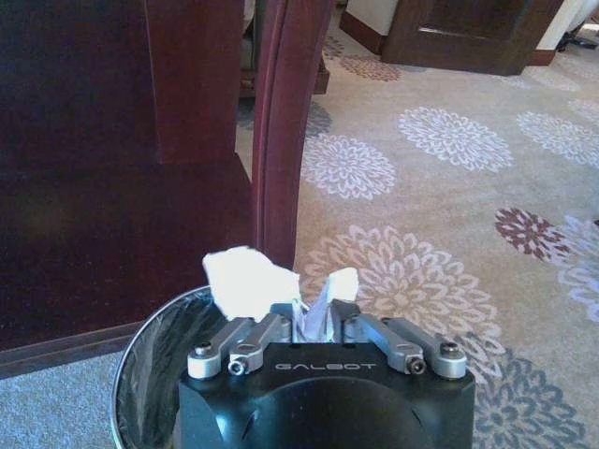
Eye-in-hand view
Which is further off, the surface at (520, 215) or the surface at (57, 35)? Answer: surface at (520, 215)
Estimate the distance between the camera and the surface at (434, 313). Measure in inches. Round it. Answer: 31
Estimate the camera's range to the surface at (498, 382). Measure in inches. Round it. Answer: 28
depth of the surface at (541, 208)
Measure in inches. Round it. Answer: 45
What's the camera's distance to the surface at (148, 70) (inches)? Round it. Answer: 29
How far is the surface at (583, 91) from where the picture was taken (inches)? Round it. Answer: 80
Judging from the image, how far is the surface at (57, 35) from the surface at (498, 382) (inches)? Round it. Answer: 41
